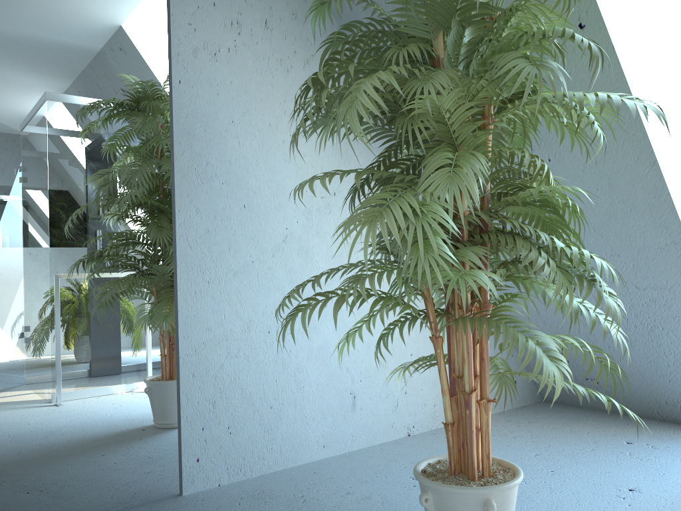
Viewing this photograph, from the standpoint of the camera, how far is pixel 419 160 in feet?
5.01

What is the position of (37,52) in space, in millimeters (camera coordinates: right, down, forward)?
(-1004, -674, 1955)

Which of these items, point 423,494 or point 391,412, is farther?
point 391,412

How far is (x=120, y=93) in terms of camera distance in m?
2.11

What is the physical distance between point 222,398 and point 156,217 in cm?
74

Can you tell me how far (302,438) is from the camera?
8.15 feet

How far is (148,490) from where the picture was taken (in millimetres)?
2105

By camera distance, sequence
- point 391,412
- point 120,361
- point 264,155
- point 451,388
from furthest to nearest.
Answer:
point 391,412 > point 264,155 > point 120,361 > point 451,388

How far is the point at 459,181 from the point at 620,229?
4.80 feet

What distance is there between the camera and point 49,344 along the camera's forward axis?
6.34 feet

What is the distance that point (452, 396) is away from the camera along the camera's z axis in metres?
1.60

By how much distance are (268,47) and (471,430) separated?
5.76 feet

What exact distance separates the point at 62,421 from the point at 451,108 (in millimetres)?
1583

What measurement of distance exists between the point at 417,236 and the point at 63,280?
135 centimetres

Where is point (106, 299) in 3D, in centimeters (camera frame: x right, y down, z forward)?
(-81, 15, 205)

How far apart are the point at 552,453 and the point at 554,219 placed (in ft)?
4.45

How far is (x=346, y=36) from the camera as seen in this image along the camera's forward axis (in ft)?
5.87

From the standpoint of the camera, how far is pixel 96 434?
2008 mm

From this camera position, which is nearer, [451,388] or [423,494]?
[423,494]

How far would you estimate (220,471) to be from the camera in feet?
7.40

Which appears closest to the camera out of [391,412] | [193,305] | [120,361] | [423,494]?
[423,494]

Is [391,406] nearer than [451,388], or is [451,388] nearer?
[451,388]

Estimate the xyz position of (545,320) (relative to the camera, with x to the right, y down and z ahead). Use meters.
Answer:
(1.06, 0.34, 3.06)
